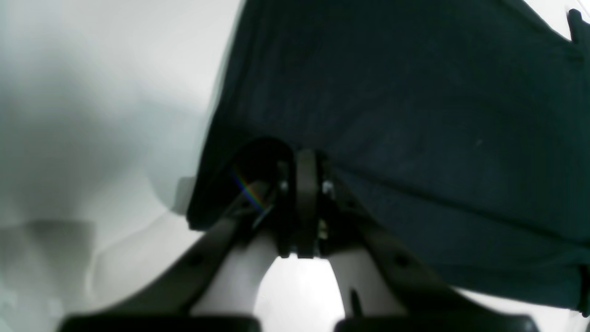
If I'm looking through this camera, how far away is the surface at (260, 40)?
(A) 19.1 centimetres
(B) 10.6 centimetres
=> A
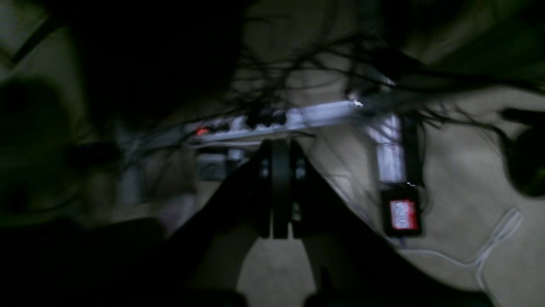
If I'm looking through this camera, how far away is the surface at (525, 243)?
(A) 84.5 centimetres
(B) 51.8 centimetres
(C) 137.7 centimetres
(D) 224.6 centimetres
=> B
